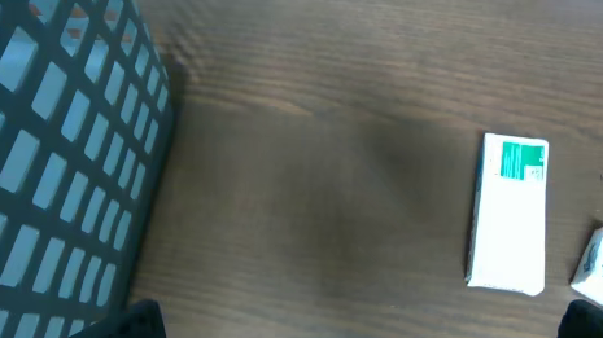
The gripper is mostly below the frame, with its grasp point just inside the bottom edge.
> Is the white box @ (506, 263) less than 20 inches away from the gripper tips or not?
Yes
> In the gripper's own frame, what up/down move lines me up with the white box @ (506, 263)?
Down: 4.7 inches
